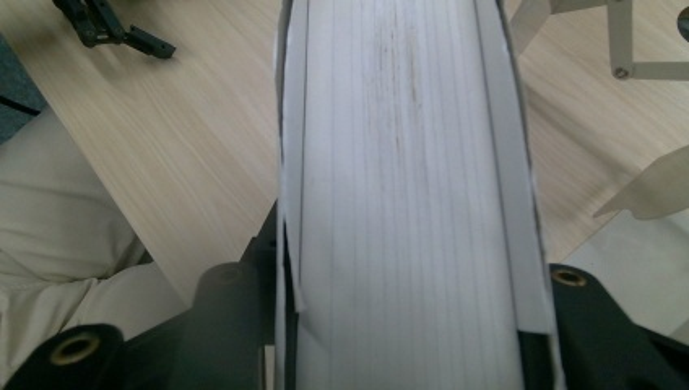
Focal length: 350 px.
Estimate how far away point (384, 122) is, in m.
0.08
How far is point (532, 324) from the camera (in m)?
0.06
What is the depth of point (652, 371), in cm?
5.1
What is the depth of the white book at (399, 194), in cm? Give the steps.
Actual size ≈ 5.0 cm
Edge pixels: (281, 195), (529, 193)
Apparent size = √((529 − 281)² + (195 − 193)²) = 248 px
Depth = focal length × actual size / apparent size = 350 × 5.0 / 248 = 7.1 cm
